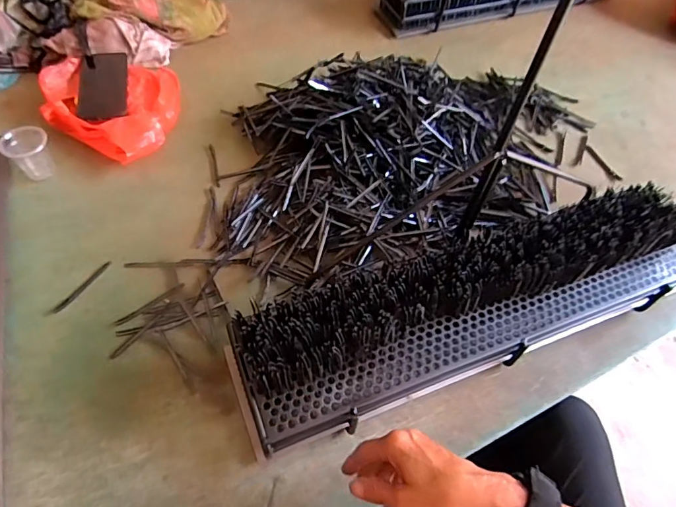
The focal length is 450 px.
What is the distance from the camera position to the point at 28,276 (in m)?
0.600

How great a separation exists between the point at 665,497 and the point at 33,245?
4.258 feet

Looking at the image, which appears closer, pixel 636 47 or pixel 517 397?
pixel 517 397

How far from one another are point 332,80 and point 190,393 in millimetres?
511

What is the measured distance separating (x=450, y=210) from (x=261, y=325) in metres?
0.358

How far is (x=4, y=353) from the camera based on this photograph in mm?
530

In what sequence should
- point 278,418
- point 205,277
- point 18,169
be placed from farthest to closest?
point 18,169 → point 205,277 → point 278,418

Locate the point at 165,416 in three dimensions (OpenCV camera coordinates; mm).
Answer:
(-197, 186, 513)

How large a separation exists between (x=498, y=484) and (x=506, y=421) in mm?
193

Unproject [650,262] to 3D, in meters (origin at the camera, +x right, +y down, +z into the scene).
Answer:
(0.401, 0.011, 0.593)

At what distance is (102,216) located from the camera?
67.1cm

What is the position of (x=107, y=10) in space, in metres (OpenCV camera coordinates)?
(-0.443, -0.466, 0.859)

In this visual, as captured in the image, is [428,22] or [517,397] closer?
[517,397]

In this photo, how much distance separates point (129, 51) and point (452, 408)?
0.819 meters

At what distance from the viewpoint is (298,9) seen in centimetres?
102.6

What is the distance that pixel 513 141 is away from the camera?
802 millimetres

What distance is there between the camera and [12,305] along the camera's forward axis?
57.2 cm

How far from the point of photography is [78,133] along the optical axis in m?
0.728

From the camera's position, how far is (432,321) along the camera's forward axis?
0.525 metres

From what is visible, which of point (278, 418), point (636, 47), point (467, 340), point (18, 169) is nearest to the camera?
point (278, 418)

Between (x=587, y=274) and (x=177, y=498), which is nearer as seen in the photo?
(x=177, y=498)

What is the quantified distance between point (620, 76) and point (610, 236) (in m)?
0.512

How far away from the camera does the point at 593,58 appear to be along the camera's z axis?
0.885m
